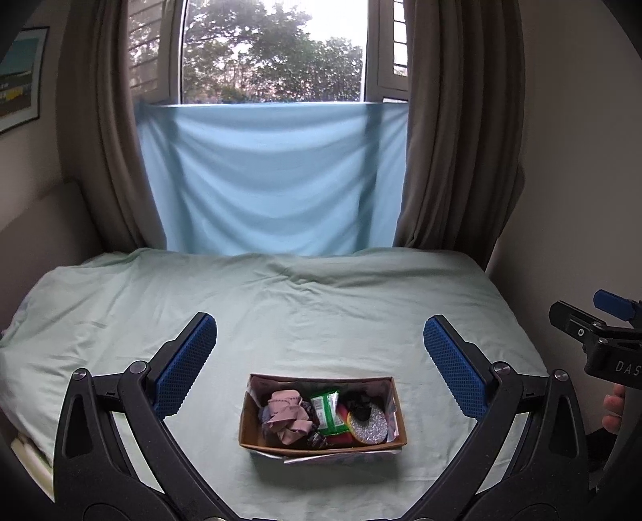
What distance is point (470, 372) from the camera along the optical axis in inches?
2.75

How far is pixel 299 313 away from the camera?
0.740 metres

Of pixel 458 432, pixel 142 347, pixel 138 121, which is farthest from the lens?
pixel 138 121

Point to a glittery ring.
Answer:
(371, 427)

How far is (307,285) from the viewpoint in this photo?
0.838m

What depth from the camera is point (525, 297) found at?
0.733 metres

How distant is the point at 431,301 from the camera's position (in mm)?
796

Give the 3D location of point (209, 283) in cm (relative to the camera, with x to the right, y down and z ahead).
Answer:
(-40.1, 12.5, 82.3)

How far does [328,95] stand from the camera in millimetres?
936

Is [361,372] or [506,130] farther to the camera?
[506,130]

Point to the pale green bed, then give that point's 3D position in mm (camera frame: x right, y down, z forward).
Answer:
(321, 313), at (3, 199, 747)

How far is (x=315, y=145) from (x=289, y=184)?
0.650 feet

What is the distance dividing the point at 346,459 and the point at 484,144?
3.753 ft

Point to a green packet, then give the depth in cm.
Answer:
(327, 411), 42.0 cm

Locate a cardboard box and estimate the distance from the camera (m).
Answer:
(321, 443), 0.356 m

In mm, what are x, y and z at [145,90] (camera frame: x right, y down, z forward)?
(-887, -801, 811)

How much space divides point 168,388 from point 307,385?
46.8cm

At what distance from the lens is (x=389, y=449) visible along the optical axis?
1.097ft

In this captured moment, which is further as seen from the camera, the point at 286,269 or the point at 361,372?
the point at 286,269

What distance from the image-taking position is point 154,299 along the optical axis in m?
0.717

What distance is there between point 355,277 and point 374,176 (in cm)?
47.1
